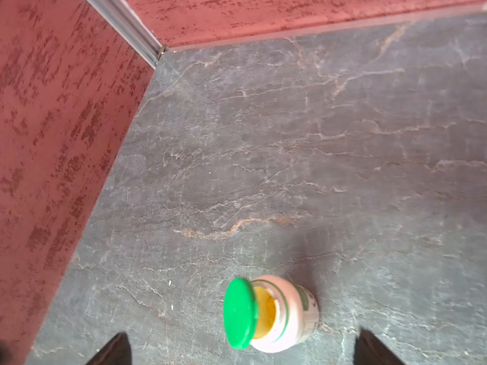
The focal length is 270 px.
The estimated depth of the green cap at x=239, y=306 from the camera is 170 millimeters.
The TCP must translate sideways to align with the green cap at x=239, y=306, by 2 millimeters to the right.
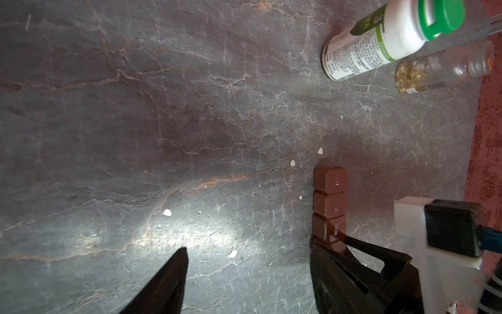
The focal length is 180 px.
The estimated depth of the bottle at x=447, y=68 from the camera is 255 millimeters.
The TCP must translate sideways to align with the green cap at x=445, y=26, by 159 millimeters to the right.
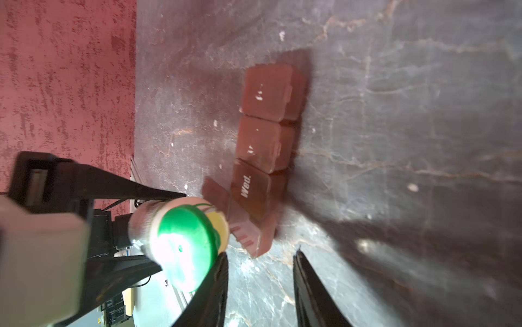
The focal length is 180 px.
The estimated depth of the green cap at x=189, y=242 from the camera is 91 millimeters.
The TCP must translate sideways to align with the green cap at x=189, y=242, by 33 millimeters to the left.
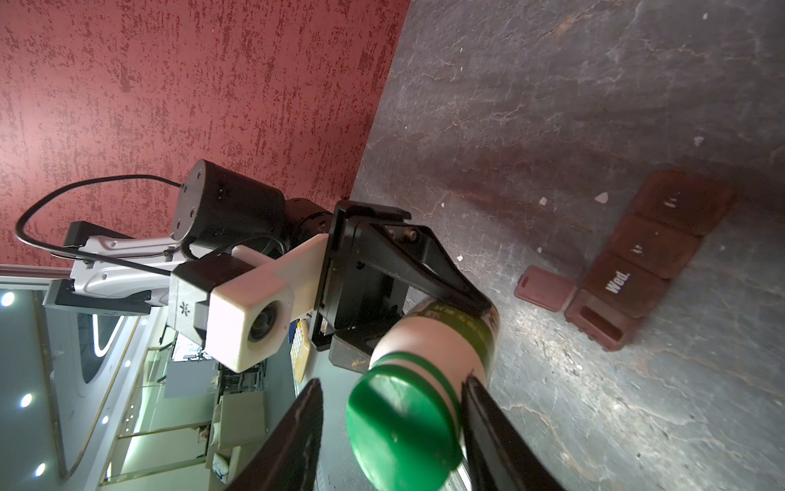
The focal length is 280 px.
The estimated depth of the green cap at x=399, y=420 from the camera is 91 millimeters.
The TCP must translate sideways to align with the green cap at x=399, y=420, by 5 millimeters to the right.
